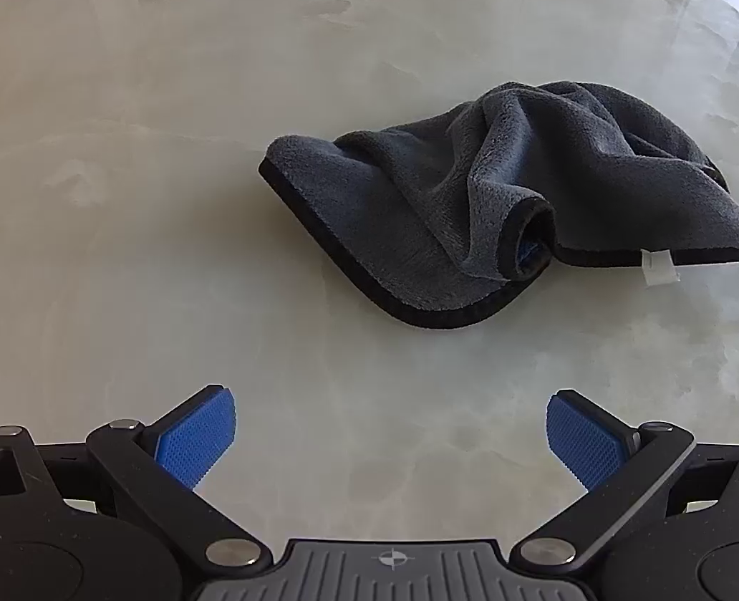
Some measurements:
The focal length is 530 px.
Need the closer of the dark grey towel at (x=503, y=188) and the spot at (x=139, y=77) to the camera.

dark grey towel at (x=503, y=188)

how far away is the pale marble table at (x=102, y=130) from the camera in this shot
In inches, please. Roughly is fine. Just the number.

14

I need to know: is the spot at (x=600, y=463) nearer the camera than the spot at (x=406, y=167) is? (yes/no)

Yes

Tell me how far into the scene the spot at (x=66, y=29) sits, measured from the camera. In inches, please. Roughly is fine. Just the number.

17

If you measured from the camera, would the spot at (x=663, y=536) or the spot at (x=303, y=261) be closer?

spot at (x=663, y=536)

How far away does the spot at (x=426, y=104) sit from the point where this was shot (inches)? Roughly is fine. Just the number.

14

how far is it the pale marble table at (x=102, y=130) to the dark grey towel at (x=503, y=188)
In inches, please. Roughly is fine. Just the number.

11

